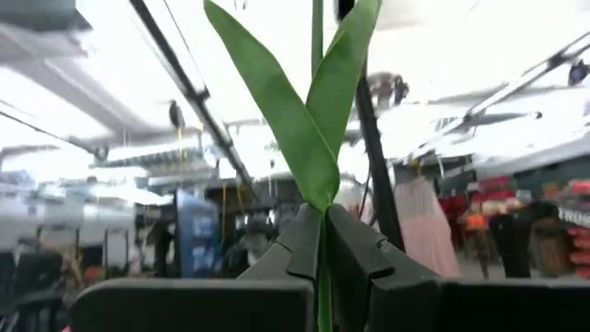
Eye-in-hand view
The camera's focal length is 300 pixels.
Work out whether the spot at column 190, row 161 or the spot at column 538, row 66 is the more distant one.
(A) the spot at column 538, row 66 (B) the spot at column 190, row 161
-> (B)
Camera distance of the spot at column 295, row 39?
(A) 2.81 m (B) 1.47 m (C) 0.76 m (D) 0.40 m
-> (A)
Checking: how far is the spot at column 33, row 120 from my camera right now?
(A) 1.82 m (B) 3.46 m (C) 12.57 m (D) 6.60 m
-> (B)
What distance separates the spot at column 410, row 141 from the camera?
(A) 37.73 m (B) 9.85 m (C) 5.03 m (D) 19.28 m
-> (C)
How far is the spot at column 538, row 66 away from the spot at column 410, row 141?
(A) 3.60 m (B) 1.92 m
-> (B)
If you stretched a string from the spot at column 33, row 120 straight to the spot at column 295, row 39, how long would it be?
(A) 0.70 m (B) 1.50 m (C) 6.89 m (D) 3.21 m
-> (D)
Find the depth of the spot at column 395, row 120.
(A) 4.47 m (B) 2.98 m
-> (A)
